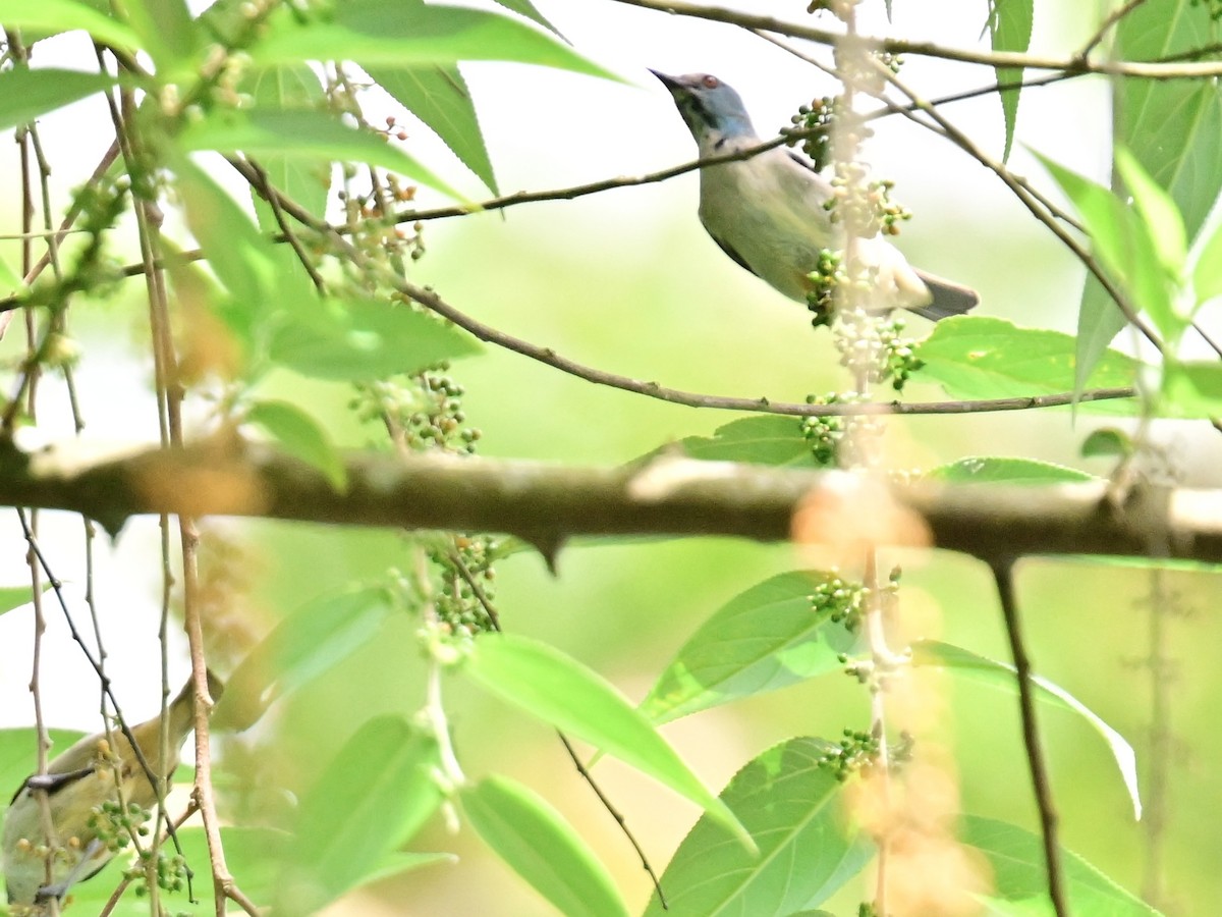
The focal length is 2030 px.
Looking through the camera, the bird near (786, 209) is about 60 cm away.
